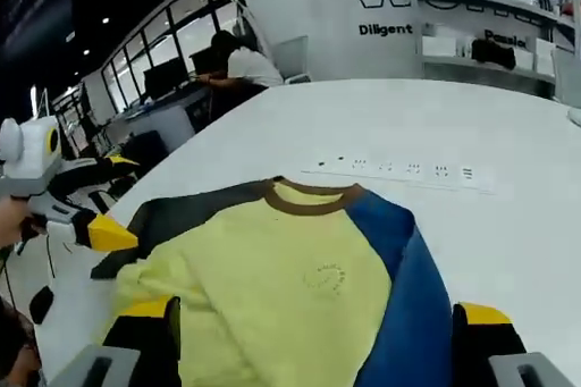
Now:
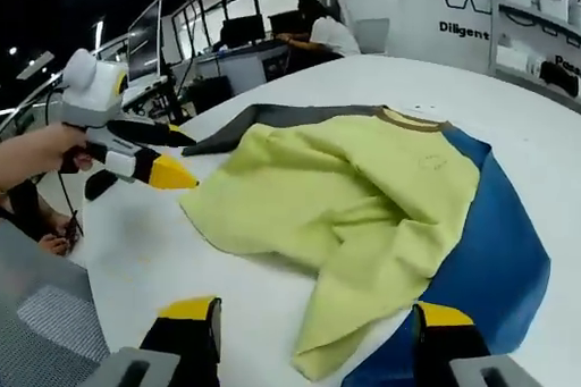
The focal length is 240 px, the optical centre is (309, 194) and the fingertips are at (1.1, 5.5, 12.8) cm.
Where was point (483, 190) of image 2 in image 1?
[392, 314]
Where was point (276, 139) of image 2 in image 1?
[147, 279]
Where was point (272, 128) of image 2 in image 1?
[144, 263]
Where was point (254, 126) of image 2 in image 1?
[126, 265]
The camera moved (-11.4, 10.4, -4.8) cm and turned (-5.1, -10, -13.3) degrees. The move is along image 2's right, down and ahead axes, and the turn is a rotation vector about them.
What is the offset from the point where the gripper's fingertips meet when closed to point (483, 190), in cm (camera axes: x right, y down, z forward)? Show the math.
Same point in image 1: (392, 314)
Lens distortion: too large to triangulate
Depth ~ 20.6 cm
Right of the camera ~ 18.6 cm
Down from the camera ~ -0.5 cm
Offset = (right, down, depth) - fingertips = (18.6, -0.5, 20.6) - (1.1, 5.5, 12.8) = (17.5, -6.0, 7.8) cm
Is that point where the fingertips would close? no
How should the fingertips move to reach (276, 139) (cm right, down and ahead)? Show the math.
Same point in image 1: (147, 279)
Lens distortion: too large to triangulate
Depth ~ 28.4 cm
Right of the camera ~ -4.0 cm
Down from the camera ~ -6.8 cm
Offset = (right, down, depth) - fingertips = (-4.0, -6.8, 28.4) - (1.1, 5.5, 12.8) = (-5.1, -12.3, 15.6) cm
Is that point where the fingertips would close? no
